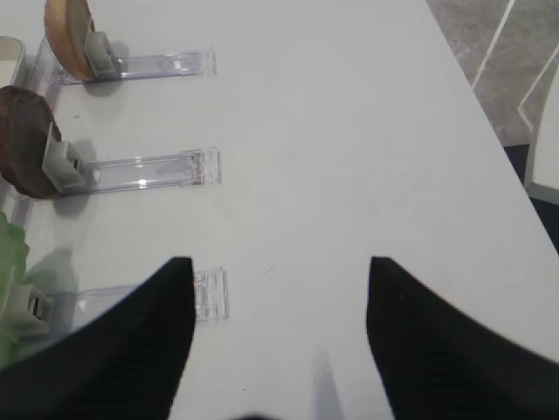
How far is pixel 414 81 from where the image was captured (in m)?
0.457

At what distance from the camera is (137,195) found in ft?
1.248

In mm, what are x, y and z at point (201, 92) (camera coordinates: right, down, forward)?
(-86, -110, 453)

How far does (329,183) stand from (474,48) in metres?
1.648

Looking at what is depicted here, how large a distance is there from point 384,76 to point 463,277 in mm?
234

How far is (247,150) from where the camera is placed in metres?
0.408

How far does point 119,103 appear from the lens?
0.445 meters

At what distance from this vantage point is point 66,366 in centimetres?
6.7

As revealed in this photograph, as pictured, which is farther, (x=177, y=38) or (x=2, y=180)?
(x=177, y=38)

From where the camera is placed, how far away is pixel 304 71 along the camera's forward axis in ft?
1.539

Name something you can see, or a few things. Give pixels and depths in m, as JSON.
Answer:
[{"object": "lettuce", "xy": [10, 262], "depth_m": 0.289}]

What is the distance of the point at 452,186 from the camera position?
382 mm

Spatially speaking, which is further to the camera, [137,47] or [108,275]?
[137,47]

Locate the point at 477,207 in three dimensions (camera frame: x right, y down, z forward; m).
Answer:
(0.168, 0.010, 0.369)

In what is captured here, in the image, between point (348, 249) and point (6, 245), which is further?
point (348, 249)

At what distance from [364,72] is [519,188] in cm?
19.6

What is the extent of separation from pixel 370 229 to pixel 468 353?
0.290 metres

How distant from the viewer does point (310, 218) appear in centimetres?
36.5
